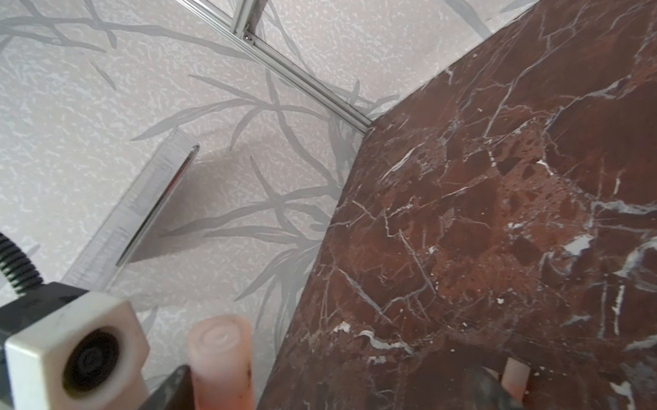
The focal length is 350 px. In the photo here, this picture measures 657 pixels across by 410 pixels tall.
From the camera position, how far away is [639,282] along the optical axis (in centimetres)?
23.9

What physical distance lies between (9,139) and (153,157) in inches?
10.49

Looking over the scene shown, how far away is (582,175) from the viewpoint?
12.13 inches

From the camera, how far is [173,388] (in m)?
0.086

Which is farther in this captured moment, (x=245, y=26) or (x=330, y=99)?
(x=330, y=99)

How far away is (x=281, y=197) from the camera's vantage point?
0.832m

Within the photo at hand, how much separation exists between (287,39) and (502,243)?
0.664 meters

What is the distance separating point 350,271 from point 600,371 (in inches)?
15.67

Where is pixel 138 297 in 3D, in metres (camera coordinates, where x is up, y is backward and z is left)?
(-0.164, -0.681, 0.365)

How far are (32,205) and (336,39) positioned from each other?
659 millimetres

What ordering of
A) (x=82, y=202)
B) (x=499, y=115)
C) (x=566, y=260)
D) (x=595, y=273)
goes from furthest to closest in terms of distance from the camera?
(x=82, y=202)
(x=499, y=115)
(x=566, y=260)
(x=595, y=273)

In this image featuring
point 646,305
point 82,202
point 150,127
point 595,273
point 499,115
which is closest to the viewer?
point 646,305

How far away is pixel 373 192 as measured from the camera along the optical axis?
0.674m

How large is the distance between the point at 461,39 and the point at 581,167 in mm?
407

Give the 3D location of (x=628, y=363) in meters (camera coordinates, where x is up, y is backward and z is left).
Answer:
(-0.091, -0.225, -0.186)

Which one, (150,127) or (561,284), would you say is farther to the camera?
(150,127)

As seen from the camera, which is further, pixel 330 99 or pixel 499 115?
pixel 330 99

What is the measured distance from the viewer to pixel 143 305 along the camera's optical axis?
0.682 metres

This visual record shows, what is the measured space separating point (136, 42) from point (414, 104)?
0.613 m

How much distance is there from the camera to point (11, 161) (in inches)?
24.50

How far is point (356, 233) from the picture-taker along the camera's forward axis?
0.660 metres

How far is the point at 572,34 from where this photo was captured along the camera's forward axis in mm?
398

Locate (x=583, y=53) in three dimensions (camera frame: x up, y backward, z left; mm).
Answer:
(154, -371, -274)
